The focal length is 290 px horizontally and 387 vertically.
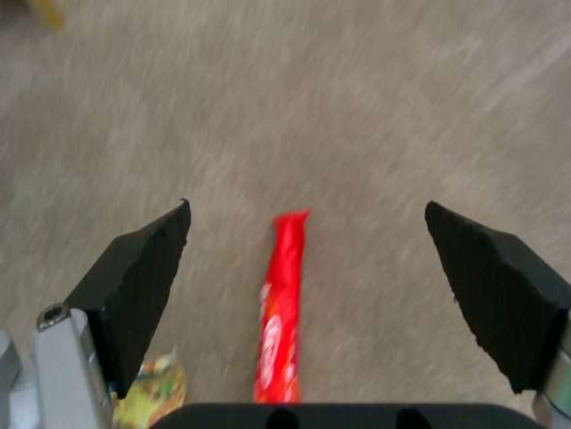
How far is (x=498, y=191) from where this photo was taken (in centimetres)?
36.8

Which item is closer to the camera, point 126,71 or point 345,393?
point 345,393

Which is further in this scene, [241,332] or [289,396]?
[241,332]

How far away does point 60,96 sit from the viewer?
16.94 inches

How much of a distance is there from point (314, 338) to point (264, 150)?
194mm

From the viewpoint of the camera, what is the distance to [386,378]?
30.5cm

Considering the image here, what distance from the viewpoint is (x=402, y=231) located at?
0.355 meters

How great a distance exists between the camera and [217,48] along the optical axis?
457 mm

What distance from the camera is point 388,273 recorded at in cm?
34.0

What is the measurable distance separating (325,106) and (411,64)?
0.481 feet

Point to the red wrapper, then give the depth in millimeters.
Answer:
(279, 316), 268 millimeters

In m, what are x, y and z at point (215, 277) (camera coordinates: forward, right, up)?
(0.345, -0.083, -0.057)

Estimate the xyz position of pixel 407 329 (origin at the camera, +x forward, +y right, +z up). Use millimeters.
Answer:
(319, 136, -97)

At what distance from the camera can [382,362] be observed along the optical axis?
0.310m

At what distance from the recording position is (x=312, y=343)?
1.045 ft

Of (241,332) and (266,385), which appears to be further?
(241,332)

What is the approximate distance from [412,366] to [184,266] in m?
0.272

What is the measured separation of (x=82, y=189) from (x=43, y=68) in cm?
18.9
